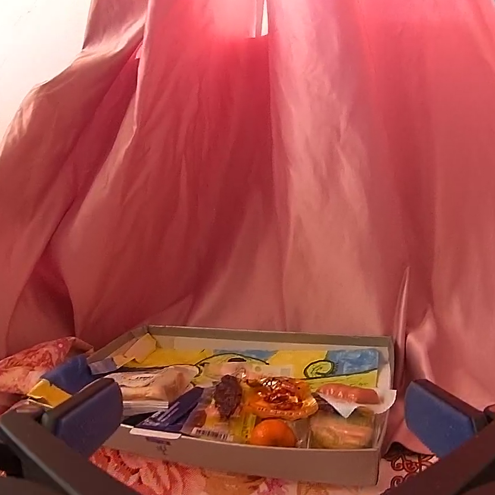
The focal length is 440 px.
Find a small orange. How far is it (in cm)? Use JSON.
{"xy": [271, 431], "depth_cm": 33.1}
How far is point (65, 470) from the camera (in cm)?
6.4
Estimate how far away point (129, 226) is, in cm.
59.9
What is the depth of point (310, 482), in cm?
33.7
